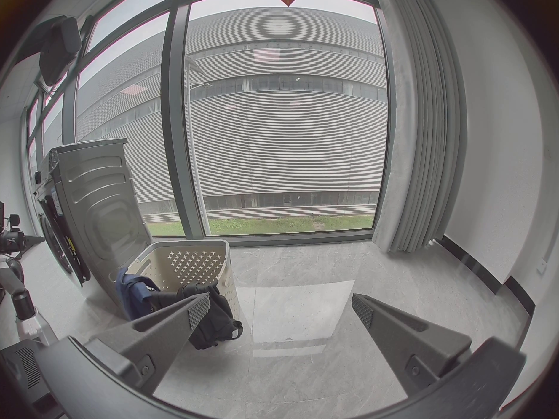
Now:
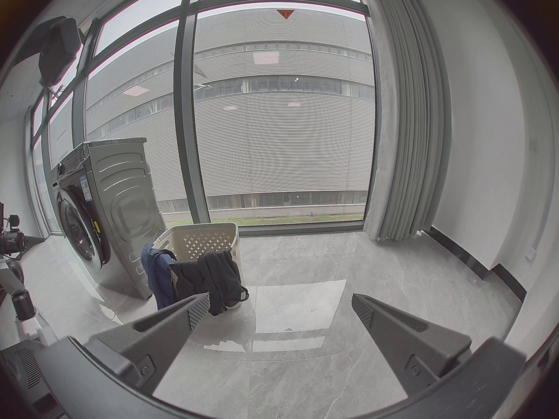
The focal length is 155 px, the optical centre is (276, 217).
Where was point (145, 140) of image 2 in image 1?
[125, 140]
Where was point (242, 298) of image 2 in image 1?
[234, 336]
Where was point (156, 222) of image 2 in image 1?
[141, 231]
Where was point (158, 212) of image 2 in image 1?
[141, 221]
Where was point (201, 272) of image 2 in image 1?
hidden
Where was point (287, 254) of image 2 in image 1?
[288, 270]
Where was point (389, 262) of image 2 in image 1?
[403, 278]
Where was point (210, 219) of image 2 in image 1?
[204, 223]
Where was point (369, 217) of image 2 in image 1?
[379, 226]
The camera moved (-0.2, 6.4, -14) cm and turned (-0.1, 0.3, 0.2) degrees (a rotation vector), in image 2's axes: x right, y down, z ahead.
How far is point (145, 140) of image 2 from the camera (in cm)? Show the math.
Match in image 1: (125, 140)
Lens distortion: too large to triangulate
Estimated depth ≈ 65.3 cm
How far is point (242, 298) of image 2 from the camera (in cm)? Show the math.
Match in image 1: (234, 336)
Lens distortion: too large to triangulate
Estimated depth ≈ 54.8 cm
